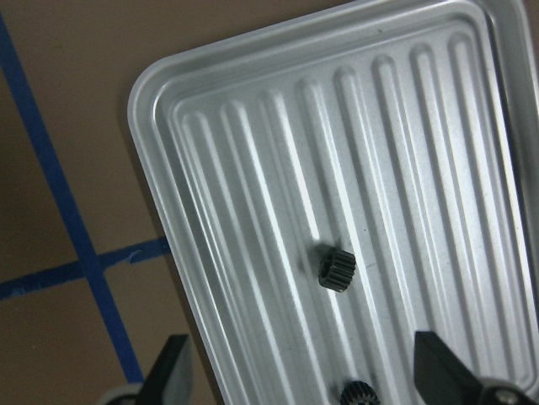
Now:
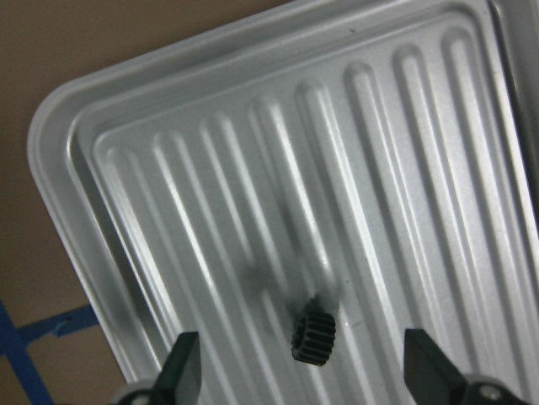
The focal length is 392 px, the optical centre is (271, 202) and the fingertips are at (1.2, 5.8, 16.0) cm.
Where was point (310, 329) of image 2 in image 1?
[336, 261]
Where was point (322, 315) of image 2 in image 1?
[346, 252]
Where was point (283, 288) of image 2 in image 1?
[313, 233]
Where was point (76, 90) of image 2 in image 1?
[167, 64]
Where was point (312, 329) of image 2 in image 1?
[337, 261]
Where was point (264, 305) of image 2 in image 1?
[297, 245]
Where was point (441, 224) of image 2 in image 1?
[441, 186]
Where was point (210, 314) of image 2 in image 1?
[254, 250]
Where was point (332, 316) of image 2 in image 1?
[353, 255]
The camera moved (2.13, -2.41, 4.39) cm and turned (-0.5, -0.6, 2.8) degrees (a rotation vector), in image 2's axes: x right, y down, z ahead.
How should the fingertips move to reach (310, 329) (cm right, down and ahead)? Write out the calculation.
Match in image 1: (336, 261)
Lens distortion: small
Without the rotation = (336, 261) rotated by (0.5, 0.6, -2.8) degrees = (343, 254)
Disparity in y = 254 - 329 = -75 px
Pixels from centre = 254 - 202 = 52 px
Depth = (focal length * move down - pixels from centre * move ahead) / disparity = (392 * (-2.41) - 52 * 4.39) / (-75) = (-944.72 - 228.28) / (-75) = -1173 / (-75) = 15.6 cm
Right of the camera = (x - centre x) * depth / focal length = (310 - 271) * 15.6 / 392 = 1.6 cm
Down from the camera = (y - centre y) * depth / focal length = (329 - 202) * 15.6 / 392 = 5.1 cm
From the fingertips = (right, down, depth) - fingertips = (1.6, 5.1, 15.6) - (1.2, 5.8, 16.0) = (0.4, -0.7, -0.4) cm
Is that point where the fingertips would close? yes
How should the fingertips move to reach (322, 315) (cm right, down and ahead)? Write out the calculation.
Match in image 1: (346, 252)
Lens distortion: small
Without the rotation = (346, 252) rotated by (0.5, 0.6, -2.8) degrees = (352, 245)
Disparity in y = 245 - 315 = -70 px
Pixels from centre = 245 - 202 = 43 px
Depth = (focal length * move down - pixels from centre * move ahead) / disparity = (392 * (-2.41) - 43 * 4.39) / (-70) = (-944.72 - 188.77) / (-70) = -1133.49 / (-70) = 16.2 cm
Right of the camera = (x - centre x) * depth / focal length = (322 - 271) * 16.2 / 392 = 2.1 cm
Down from the camera = (y - centre y) * depth / focal length = (315 - 202) * 16.2 / 392 = 4.7 cm
From the fingertips = (right, down, depth) - fingertips = (2.1, 4.7, 16.2) - (1.2, 5.8, 16.0) = (0.9, -1.1, 0.2) cm
Is that point where the fingertips would close? maybe
